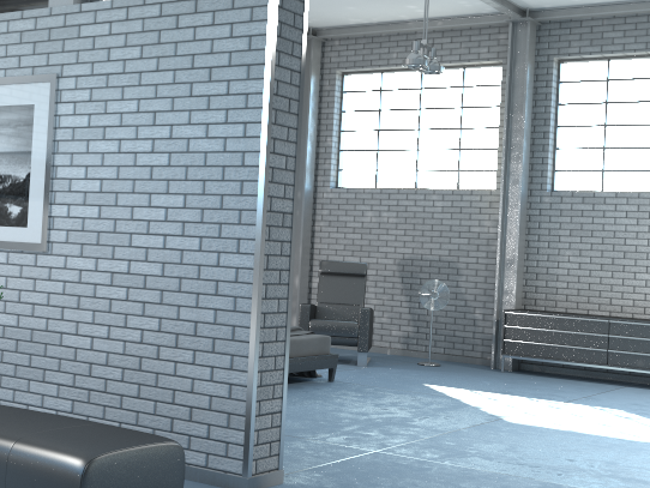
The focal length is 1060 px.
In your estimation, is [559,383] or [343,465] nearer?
[343,465]

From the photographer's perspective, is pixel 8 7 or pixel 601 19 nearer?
pixel 8 7

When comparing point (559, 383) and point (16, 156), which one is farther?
point (559, 383)

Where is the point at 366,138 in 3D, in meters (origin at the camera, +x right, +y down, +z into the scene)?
(0.51, -1.33, 13.48)

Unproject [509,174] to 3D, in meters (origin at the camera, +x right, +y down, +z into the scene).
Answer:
(2.04, -0.78, 12.05)

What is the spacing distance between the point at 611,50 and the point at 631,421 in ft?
15.6

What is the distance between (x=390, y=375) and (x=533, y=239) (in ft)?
8.56

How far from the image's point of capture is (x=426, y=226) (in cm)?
1279

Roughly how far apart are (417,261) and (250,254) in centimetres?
777

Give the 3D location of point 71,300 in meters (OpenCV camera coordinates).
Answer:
(-1.41, 0.31, 5.81)

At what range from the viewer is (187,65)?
214 inches

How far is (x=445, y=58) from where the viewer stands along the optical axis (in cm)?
1274

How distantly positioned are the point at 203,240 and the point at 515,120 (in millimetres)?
7353

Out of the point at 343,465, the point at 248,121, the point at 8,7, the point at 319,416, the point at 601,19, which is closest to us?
the point at 248,121

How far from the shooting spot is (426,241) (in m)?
12.8

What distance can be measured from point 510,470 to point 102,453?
2.80m

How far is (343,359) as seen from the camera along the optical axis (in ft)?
39.5

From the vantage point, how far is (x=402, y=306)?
12.9 m

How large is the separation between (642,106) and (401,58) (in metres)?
2.90

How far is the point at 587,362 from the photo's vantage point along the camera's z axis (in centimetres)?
1120

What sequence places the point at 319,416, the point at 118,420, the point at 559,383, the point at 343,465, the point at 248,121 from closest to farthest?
1. the point at 248,121
2. the point at 118,420
3. the point at 343,465
4. the point at 319,416
5. the point at 559,383

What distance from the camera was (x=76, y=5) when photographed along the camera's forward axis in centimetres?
587

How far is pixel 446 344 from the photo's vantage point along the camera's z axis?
12600 millimetres
